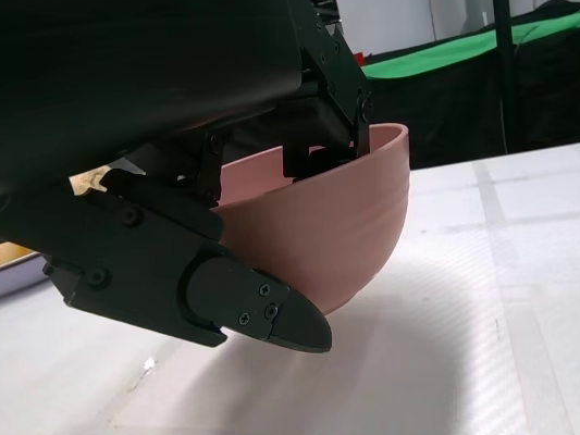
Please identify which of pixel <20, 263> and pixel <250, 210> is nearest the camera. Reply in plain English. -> That's pixel <250, 210>.
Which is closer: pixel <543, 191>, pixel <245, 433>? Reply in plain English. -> Should be pixel <245, 433>.
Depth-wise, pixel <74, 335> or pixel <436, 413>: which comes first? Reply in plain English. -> Pixel <436, 413> is closer to the camera.
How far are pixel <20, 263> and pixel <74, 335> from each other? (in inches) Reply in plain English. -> I'd say 6.0 in.
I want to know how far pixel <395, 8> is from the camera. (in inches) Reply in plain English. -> 71.8 in, roughly.
